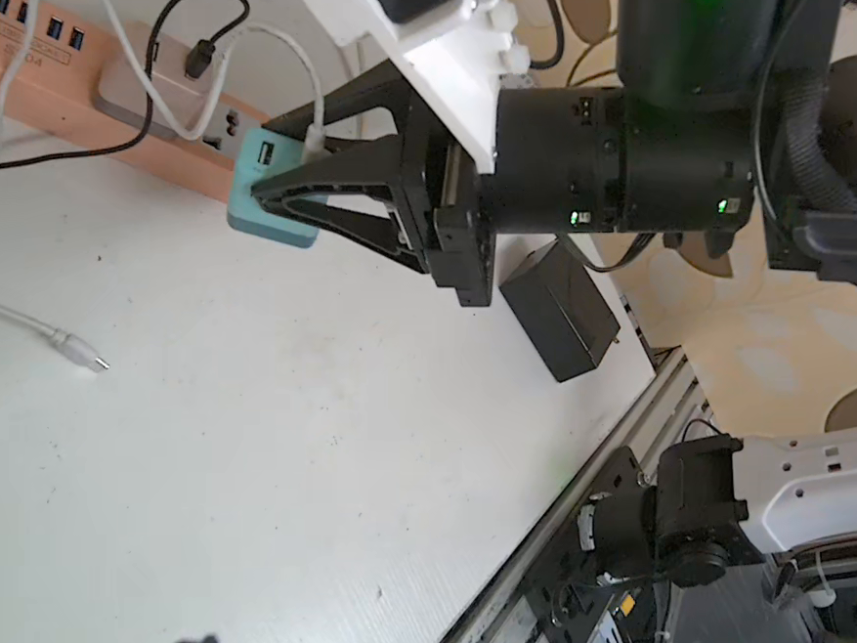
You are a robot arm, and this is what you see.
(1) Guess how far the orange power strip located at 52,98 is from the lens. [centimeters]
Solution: 32 cm or so.
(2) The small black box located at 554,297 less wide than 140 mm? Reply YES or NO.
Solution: YES
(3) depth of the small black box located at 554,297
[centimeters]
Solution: Maybe 55 cm.
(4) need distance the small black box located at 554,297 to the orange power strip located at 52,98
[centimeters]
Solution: Roughly 36 cm.
